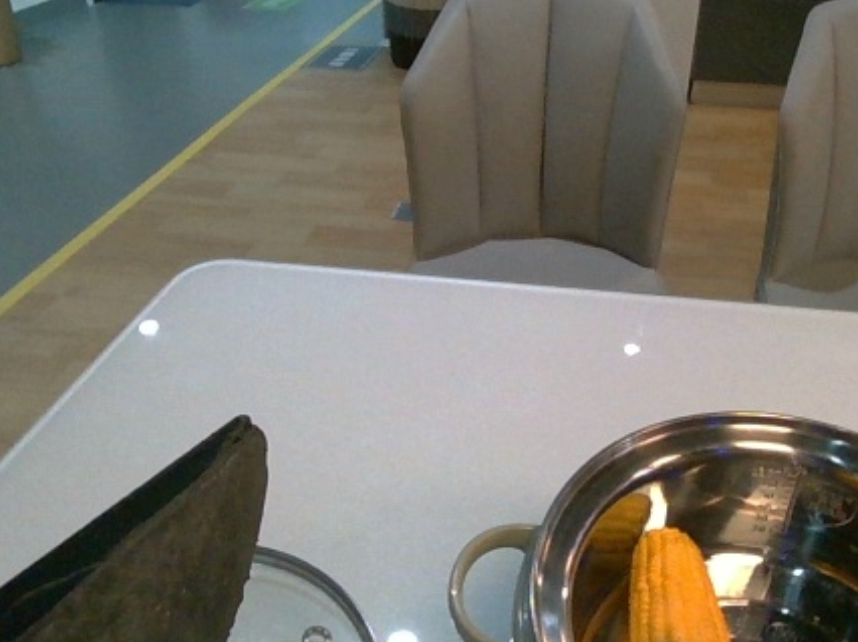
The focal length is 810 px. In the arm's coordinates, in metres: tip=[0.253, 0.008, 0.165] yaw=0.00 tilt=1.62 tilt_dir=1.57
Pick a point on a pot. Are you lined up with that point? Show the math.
Pot: at (764, 429)
Going straight down, the gripper lands: below the image
Offset right in the image ≈ 0.121 m
Offset up in the image ≈ 0.254 m
Image right, in the arm's axes = (cos(yaw), sin(yaw)) = (cos(0.00), sin(0.00)) = (1.000, 0.000)
Image up, in the arm's axes = (-sin(yaw), cos(yaw)) = (0.000, 1.000)
Move = offset right · image right + offset up · image up = 0.121 · (1.000, 0.000) + 0.254 · (0.000, 1.000) = (0.121, 0.254) m
Goal = tip + move = (0.253, 0.008) + (0.121, 0.254) = (0.374, 0.262) m
Length of the move = √(0.121² + 0.254²) = 0.281 m
Lined up (within 0.02 m)? 0.281 ≥ 0.02, so no
